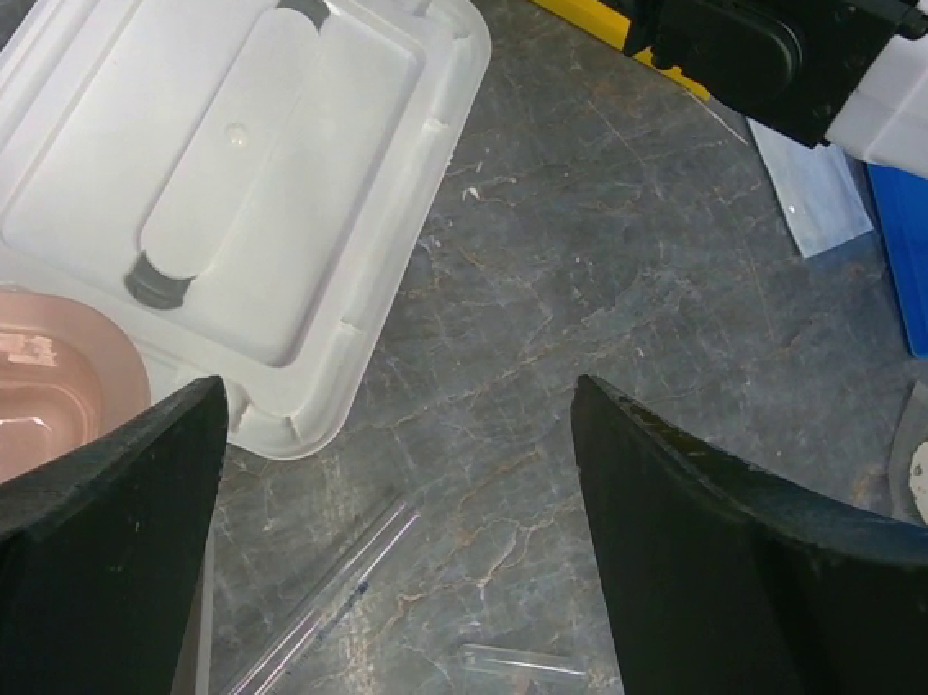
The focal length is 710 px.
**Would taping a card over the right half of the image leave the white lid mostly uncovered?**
Yes

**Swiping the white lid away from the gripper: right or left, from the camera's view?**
Left

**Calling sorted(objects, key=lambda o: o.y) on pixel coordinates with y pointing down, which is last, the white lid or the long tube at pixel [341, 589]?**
The long tube

